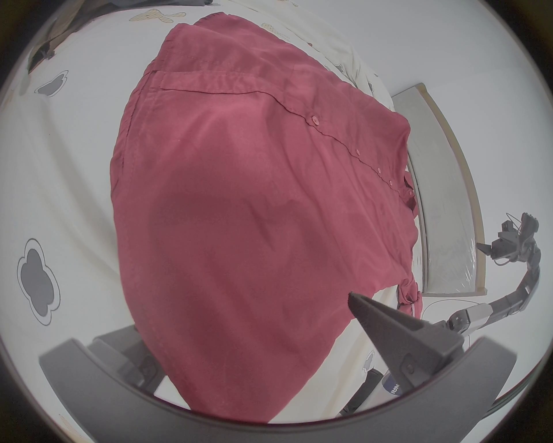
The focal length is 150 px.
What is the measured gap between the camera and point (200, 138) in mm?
69

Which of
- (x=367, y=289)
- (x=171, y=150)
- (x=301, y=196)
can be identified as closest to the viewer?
(x=171, y=150)

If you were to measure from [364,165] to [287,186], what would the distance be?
0.626 feet

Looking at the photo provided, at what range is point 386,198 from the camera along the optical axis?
0.246 metres

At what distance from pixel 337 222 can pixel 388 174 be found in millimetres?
298

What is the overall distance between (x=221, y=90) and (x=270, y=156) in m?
0.063

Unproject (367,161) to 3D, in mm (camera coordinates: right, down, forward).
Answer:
(159, -106, 225)

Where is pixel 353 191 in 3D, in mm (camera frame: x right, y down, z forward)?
(92, -37, 165)

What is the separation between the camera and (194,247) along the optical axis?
0.062 m

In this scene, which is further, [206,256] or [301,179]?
[301,179]

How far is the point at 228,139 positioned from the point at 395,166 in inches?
18.67

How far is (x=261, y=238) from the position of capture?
3.21 inches

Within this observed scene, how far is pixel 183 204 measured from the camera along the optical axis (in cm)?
6.3

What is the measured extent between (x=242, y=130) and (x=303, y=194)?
0.062m

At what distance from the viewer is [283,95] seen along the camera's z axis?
11.3cm

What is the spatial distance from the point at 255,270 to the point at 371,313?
2.60 inches

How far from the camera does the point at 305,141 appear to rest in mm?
122

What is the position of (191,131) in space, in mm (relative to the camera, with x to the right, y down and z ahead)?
(-46, -50, 68)

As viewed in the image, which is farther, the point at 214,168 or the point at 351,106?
the point at 351,106

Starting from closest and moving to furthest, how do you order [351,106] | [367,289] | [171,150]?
[171,150] < [367,289] < [351,106]

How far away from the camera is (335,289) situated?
11.5 centimetres

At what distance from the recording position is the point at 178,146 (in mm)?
63

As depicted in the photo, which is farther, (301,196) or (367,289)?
(367,289)
